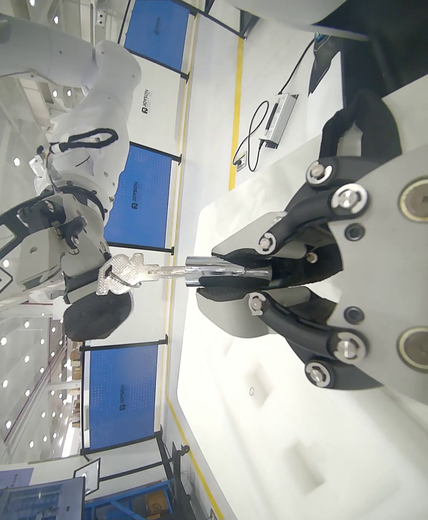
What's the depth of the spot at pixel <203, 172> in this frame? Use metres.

2.2 meters

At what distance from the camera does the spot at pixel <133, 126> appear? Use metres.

2.7 meters

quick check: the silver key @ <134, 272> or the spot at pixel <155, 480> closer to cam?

the silver key @ <134, 272>

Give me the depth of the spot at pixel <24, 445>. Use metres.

3.2 meters

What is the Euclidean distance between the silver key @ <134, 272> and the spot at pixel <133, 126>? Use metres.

3.5 meters

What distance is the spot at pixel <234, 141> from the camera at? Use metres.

1.7 meters

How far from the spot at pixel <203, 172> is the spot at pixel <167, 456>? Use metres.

3.9 meters

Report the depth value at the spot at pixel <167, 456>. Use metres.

2.7 meters

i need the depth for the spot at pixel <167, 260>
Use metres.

3.1 meters

